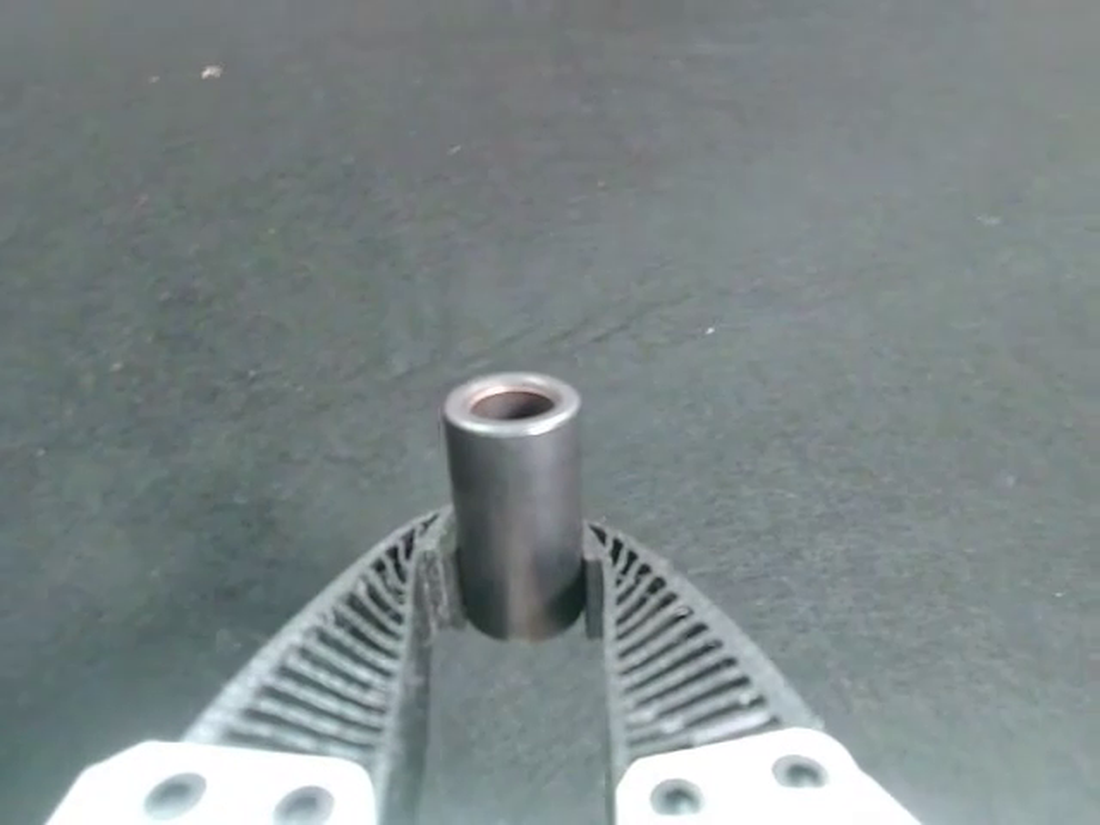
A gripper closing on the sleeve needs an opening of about 2 cm.
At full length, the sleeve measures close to 4 cm.
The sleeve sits 11 cm from the camera.
